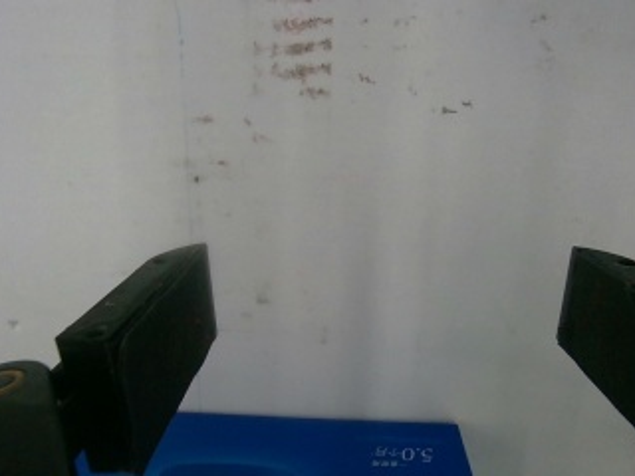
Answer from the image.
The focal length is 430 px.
The point at x=294, y=391 closer than the point at x=374, y=98?
No.
How far from the point at x=8, y=38 is the point at x=183, y=290? Report lengths in mm. Tell me briefly.
The distance from the point at x=183, y=290 to the point at x=8, y=38 is 229 mm.
From where this photo was taken, how far away is the point at x=213, y=104? Report lengths in mm. Tell me briefly.
The camera is separated from the point at x=213, y=104 by 228 mm.
the depth at the point at x=308, y=179? Report lengths in mm. Tell me briefly.
From the viewpoint of this photo, the point at x=308, y=179 is 231 mm away.
Need depth of the point at x=8, y=38 from the camera. Report lengths in mm. Tell me briefly.
From the lens, the point at x=8, y=38 is about 232 mm away.
